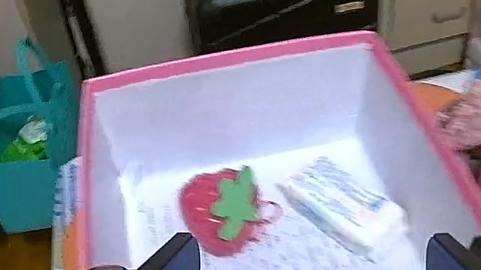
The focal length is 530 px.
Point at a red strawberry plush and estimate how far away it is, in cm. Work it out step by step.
Position in the image: (220, 202)
Edge pixels: (213, 173), (230, 254)
Size in the image = √((230 − 213)² + (254 − 173)²) = 83 px
Physical size ≈ 5.8 cm
Distance from the camera = focal length × physical size ÷ size in the image = 530 × 5.8 ÷ 83 = 37.0 cm
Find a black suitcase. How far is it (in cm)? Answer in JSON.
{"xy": [244, 0], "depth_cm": 90.2}
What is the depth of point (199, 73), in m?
0.360
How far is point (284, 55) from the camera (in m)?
0.369
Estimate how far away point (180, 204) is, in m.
0.359
